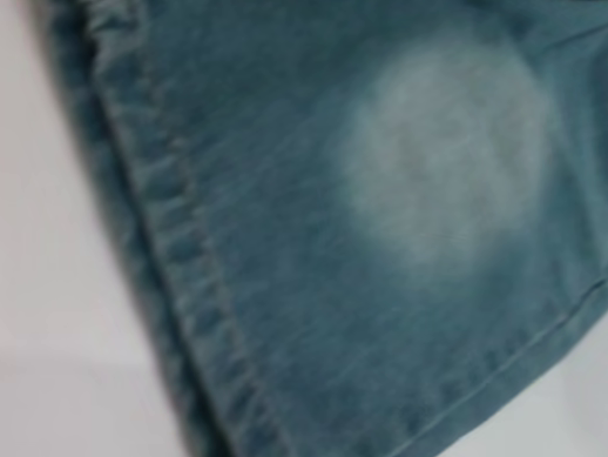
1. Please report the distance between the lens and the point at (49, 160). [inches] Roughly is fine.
~7 in
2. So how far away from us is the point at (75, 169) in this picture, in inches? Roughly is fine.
~7 in
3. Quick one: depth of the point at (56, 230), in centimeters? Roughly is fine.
~17 cm
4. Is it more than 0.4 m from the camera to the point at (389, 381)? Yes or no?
No
